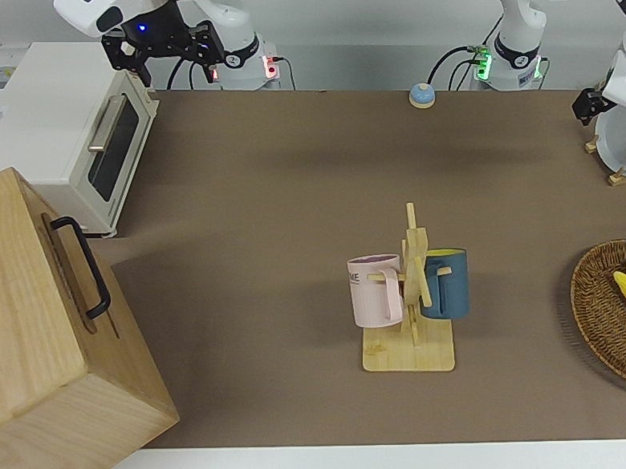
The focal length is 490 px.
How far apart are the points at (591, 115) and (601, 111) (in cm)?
2.0
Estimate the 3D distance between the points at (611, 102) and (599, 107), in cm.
2.3
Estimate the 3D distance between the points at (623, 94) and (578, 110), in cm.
14.9
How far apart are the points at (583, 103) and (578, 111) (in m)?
0.027
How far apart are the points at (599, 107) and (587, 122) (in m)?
0.046
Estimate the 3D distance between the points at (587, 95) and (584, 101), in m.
0.013
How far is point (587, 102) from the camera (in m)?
0.812
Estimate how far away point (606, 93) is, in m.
0.714
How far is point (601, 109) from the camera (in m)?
0.835
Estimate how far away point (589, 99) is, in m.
0.807
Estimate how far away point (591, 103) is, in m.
0.807
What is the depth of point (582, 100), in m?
0.828
